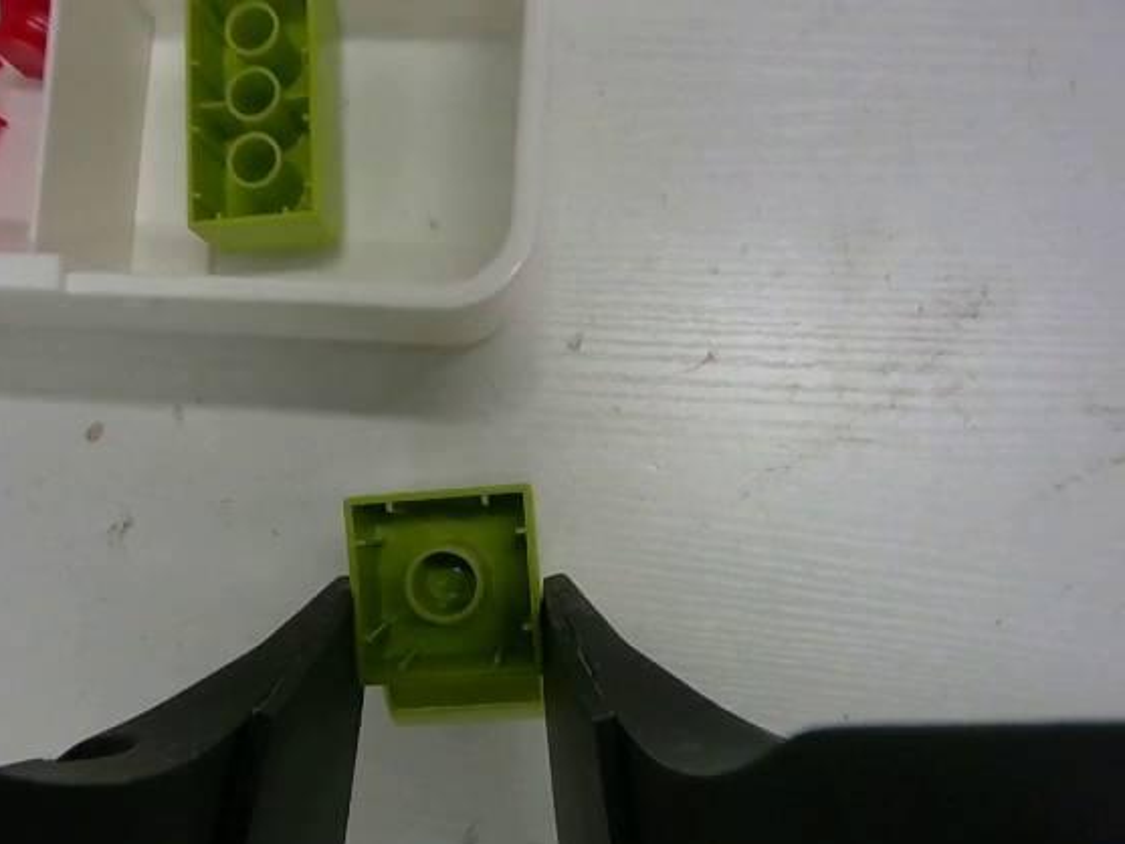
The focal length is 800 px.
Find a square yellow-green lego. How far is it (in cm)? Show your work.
Pixel: (445, 586)
Edges: (438, 491), (457, 716)
Span in the image = √((457 - 438)² + (716 - 491)²) = 226 px
Real span ≈ 3.9 cm
Distance = focal length · real span / span in the image = 800 · 3.9 / 226 = 13.8 cm
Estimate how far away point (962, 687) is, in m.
0.184
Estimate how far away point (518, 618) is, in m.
0.135
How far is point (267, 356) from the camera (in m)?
0.206
